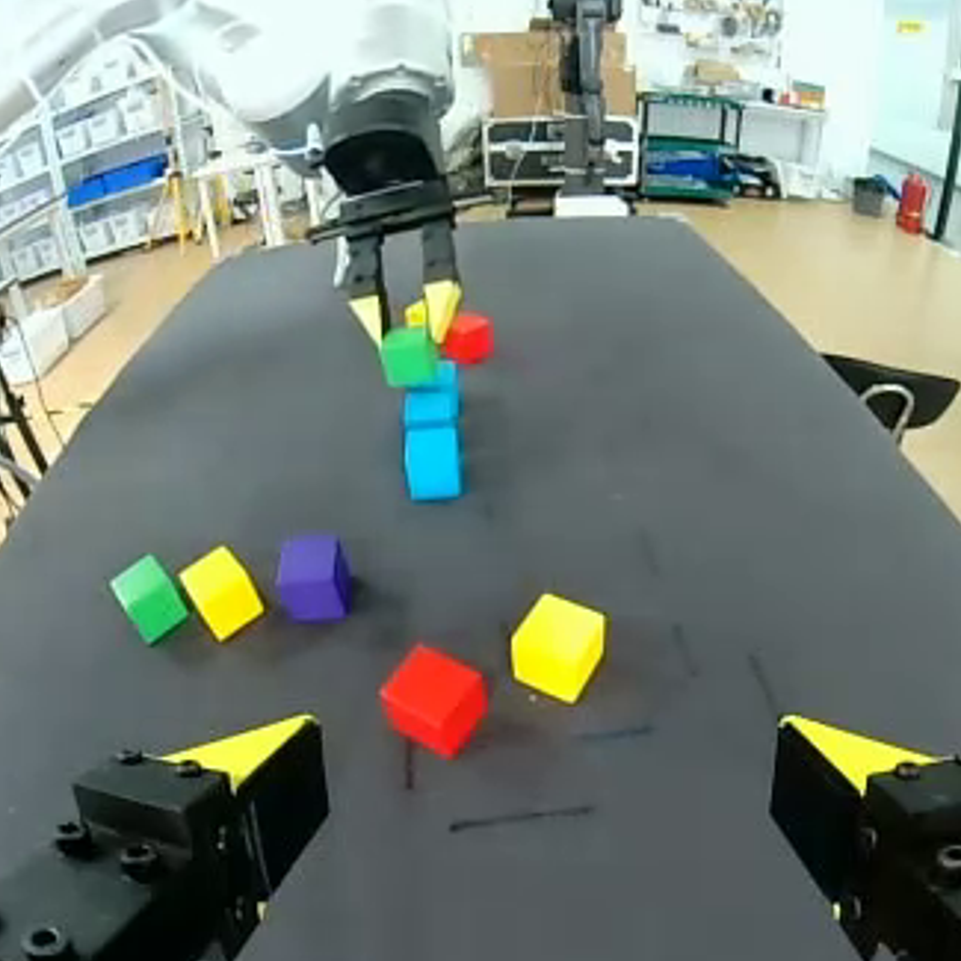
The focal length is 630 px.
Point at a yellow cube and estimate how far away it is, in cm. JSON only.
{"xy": [563, 634], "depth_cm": 25.9}
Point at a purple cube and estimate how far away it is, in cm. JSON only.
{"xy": [311, 572], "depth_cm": 28.1}
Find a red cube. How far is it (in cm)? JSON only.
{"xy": [439, 693], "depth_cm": 23.6}
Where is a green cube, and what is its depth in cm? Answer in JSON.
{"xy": [149, 595], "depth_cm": 26.7}
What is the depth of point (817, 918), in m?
0.188
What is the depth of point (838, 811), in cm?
7.7
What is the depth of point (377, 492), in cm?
37.3
